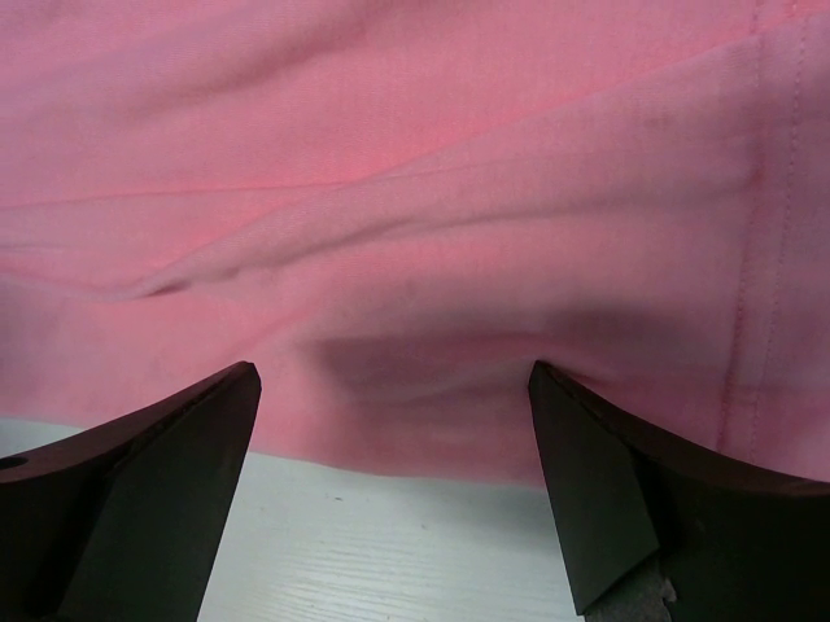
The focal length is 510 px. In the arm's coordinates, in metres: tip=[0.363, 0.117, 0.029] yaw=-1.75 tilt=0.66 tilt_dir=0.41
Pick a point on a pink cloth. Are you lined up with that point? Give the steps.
Pink cloth: at (393, 201)
Spot straight below the gripper: (416, 353)
Error right in the picture ~ -0.007 m
Error up in the picture ~ 0.048 m
Picture right, in the arm's axes = (cos(yaw), sin(yaw)) = (cos(-1.75), sin(-1.75)) = (-0.178, -0.984)
Picture up, in the arm's axes = (-sin(yaw), cos(yaw)) = (0.984, -0.178)
Move = error right * picture right + error up * picture up = -0.007 * (-0.178, -0.984) + 0.048 * (0.984, -0.178) = (0.048, -0.002) m
Goal = tip + move = (0.363, 0.117) + (0.048, -0.002) = (0.411, 0.115) m
Distance to move = sqrt(0.048**2 + (-0.002)**2) = 0.048 m
Lined up (within 0.02 m)? 0.048 >= 0.02, so no
